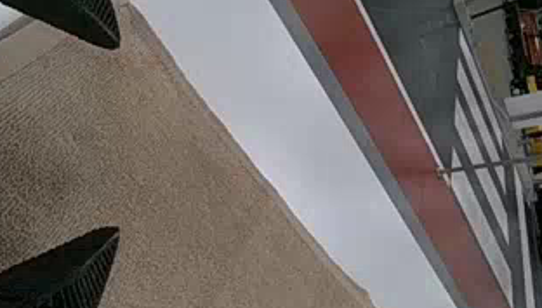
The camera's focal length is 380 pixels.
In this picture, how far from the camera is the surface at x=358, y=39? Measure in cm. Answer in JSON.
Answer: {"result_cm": 262.4}
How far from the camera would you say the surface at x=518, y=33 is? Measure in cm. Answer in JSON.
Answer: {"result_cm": 924.7}
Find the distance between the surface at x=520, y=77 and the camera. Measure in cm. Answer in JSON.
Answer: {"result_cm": 828.3}
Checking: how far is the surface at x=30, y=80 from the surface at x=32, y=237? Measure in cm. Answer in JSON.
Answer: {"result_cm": 8.3}
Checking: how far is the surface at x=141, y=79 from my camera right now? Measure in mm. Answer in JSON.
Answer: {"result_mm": 253}
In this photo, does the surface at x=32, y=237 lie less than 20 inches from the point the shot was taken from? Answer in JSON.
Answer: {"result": true}
